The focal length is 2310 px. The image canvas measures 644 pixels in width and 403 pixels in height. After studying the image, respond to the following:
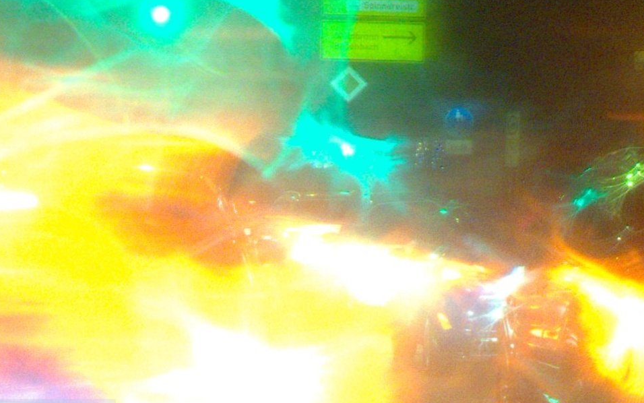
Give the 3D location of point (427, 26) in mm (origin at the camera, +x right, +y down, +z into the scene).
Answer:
(2275, -3752, 50026)

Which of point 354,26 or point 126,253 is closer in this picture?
point 126,253

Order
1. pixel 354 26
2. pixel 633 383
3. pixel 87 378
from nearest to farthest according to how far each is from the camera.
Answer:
pixel 87 378 < pixel 633 383 < pixel 354 26

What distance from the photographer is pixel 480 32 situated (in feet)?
164

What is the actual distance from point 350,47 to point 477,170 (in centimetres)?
516

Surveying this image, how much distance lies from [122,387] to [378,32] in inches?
1754

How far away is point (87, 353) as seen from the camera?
18.3ft

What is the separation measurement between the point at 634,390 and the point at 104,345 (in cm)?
467

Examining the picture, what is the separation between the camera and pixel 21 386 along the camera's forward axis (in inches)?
221

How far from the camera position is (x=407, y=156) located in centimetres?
5007

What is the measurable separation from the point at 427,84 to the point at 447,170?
4.34 metres

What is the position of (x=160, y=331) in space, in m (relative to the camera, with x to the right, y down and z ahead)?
(-0.39, 0.32, 5.65)

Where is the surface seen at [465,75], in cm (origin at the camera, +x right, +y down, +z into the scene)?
(285, -249, 4612)

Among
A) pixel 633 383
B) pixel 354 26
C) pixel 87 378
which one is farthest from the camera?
pixel 354 26

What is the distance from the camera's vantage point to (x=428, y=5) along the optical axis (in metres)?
50.0

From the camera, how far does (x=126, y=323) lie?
5.61 metres

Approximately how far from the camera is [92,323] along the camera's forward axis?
18.4 ft

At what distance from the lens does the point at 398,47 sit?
1967 inches

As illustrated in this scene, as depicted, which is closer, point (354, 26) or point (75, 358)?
point (75, 358)

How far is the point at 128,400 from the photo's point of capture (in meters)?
5.61

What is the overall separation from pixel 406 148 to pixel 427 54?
205 cm

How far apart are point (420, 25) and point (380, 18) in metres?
0.89

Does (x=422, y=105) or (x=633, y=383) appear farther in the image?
(x=422, y=105)
